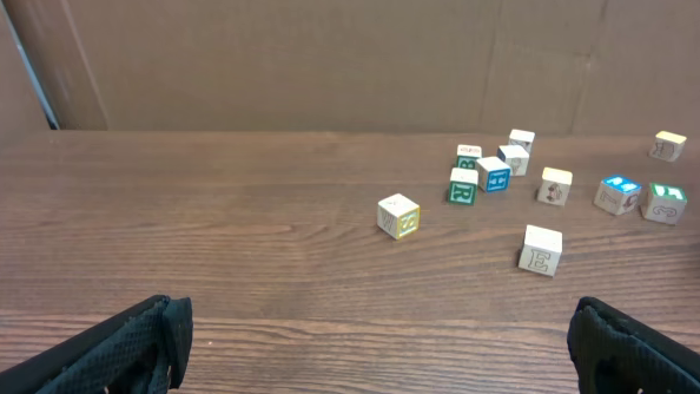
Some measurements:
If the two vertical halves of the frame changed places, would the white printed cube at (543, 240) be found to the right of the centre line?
no
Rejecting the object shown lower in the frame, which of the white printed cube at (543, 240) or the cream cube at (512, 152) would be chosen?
the cream cube
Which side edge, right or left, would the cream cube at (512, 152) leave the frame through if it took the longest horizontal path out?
left
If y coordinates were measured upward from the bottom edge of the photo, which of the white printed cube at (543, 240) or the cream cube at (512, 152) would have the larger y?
the cream cube
